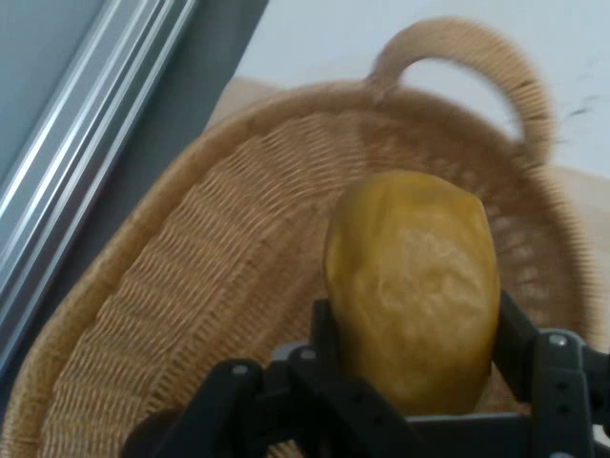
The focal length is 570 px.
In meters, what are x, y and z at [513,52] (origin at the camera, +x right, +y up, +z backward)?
(0.097, 0.082, -0.273)

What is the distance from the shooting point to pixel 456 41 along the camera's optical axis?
11.04 inches

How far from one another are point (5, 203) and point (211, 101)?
18.8 centimetres

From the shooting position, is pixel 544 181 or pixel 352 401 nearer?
pixel 352 401

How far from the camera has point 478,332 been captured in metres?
0.154

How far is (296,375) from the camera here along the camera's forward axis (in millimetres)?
129

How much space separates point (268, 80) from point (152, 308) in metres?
0.188

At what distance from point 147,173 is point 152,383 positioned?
204 millimetres

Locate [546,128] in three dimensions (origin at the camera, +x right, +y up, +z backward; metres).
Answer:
(0.118, 0.049, -0.286)

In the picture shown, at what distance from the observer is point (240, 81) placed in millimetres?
441

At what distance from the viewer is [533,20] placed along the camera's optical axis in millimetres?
400

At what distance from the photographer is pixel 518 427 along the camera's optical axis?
109 millimetres

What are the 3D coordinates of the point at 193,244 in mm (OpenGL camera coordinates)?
(-75, -11, -385)

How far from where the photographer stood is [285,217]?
1.291 ft

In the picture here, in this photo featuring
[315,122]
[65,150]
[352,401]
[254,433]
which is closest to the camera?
[352,401]

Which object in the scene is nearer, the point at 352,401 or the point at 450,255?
the point at 352,401

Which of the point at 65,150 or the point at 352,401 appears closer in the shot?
the point at 352,401

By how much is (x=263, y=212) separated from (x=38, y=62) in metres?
0.245

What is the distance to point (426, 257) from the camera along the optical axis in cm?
15.5

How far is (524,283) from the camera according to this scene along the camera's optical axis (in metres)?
0.329

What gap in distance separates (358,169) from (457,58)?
0.116m

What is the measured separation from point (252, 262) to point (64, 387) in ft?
0.453

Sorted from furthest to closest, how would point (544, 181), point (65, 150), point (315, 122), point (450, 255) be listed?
point (65, 150) > point (315, 122) > point (544, 181) > point (450, 255)
